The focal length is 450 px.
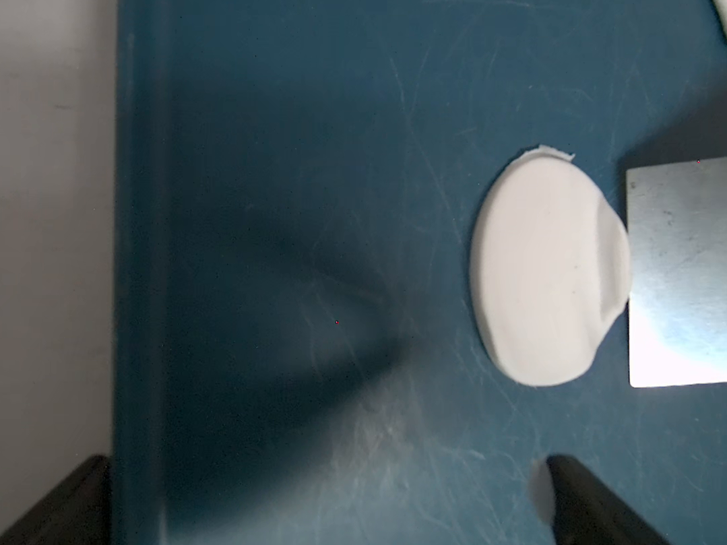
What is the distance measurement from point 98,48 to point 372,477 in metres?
0.12

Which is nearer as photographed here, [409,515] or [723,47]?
[409,515]

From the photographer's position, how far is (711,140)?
176 mm

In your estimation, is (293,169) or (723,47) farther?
(723,47)

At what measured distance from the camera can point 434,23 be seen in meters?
0.11

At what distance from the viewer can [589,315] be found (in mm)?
151

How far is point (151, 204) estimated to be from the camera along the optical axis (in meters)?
0.09

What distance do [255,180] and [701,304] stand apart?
152 millimetres

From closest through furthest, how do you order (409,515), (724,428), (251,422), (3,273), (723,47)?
(3,273) → (251,422) → (409,515) → (723,47) → (724,428)

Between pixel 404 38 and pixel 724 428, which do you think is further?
pixel 724 428

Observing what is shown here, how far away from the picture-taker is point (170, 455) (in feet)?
0.33

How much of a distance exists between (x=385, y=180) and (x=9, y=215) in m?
0.08

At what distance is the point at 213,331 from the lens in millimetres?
101

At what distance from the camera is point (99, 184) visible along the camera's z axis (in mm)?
90

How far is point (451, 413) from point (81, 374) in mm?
94

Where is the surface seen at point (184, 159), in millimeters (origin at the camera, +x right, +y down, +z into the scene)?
(-38, -22, 92)

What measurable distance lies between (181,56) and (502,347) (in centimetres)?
10.9

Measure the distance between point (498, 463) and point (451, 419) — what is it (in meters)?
0.02

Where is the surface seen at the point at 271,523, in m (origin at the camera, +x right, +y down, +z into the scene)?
(-0.022, 0.055, 0.113)

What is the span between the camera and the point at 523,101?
0.13m

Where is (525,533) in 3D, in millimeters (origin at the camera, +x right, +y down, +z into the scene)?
(49, 74, 154)

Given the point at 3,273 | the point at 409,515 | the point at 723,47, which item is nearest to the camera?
the point at 3,273

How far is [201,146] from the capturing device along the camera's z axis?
0.305 feet
